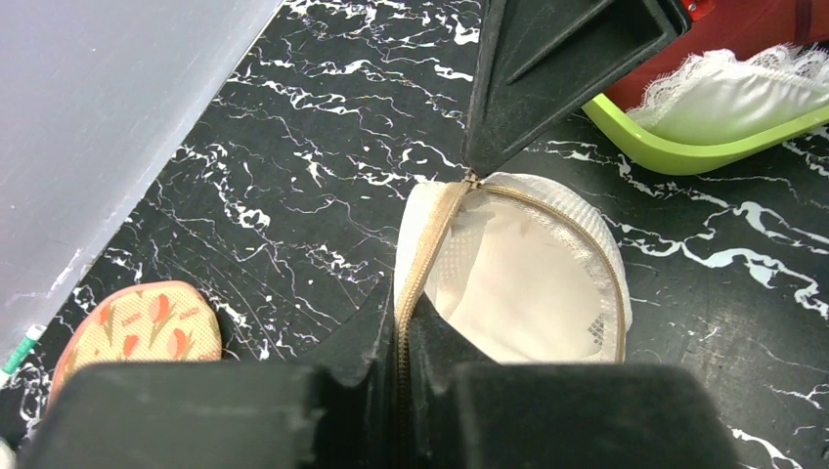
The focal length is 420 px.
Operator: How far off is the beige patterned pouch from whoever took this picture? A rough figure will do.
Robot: 0.42 m
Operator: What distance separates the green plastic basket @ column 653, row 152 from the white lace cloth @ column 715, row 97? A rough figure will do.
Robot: 0.05 m
